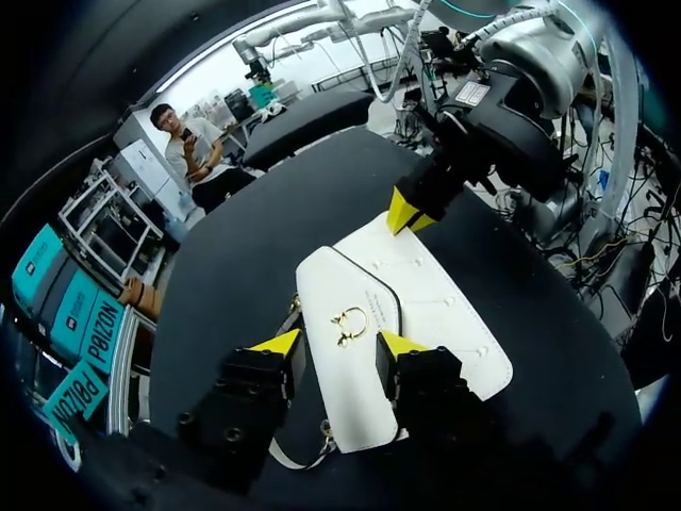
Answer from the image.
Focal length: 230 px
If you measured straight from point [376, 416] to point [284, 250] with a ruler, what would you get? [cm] 28.4 cm
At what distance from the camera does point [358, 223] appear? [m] 0.327 m
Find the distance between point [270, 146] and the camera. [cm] 91.5 cm
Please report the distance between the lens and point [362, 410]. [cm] 12.7 cm
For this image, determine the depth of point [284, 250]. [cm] 35.5 cm
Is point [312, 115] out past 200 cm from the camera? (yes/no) No
